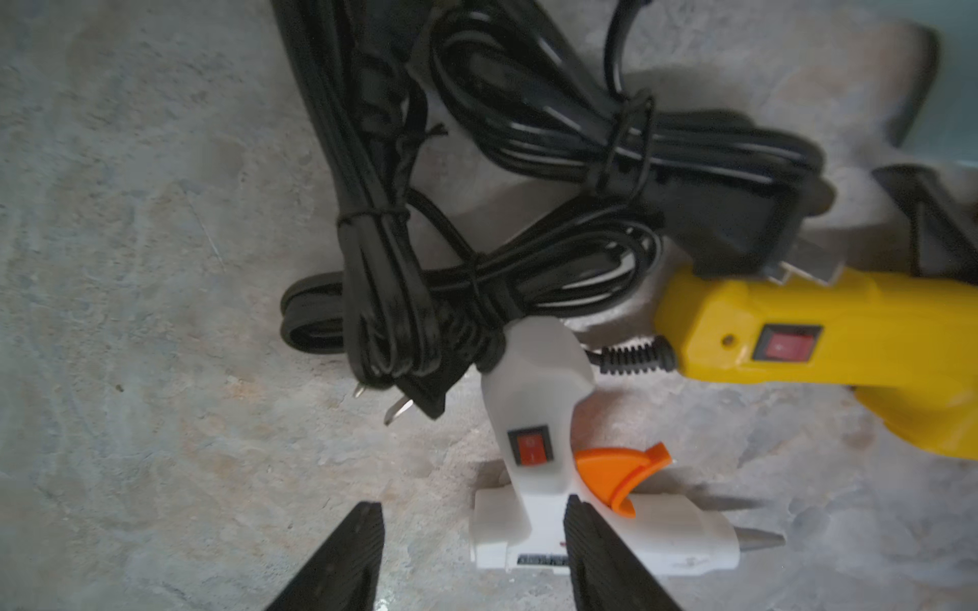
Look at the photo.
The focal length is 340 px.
**how do i move the hand so it points straight at the white glue gun @ column 533, row 403, left/right and up/down
Measure in centimeters.**
1.4 cm right / 3.2 cm up

**Project the fingertip-to-white glue gun @ column 533, row 403 vector onto the approach axis: how long is it (centimeters)?**
0.5 cm

